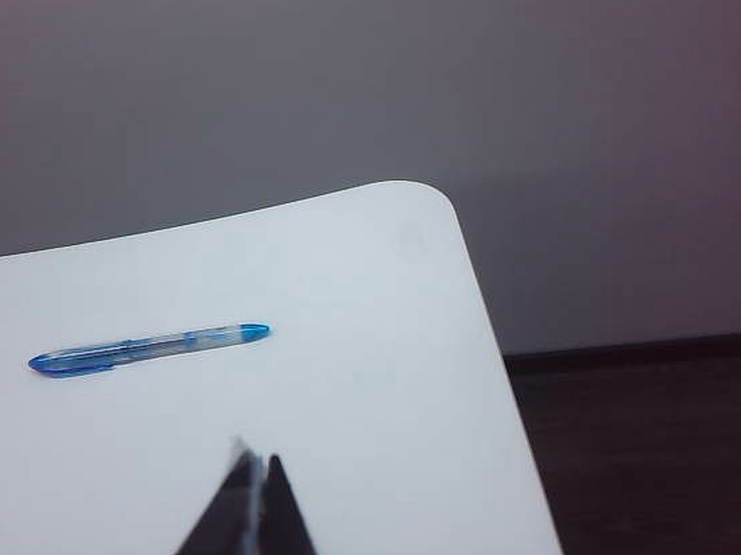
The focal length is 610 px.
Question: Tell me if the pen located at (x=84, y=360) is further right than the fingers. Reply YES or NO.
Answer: NO

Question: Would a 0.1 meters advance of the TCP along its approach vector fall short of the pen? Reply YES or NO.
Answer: YES

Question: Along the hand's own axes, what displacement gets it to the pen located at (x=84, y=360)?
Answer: 0.144 meters to the left / 0.193 meters down / 0.224 meters forward

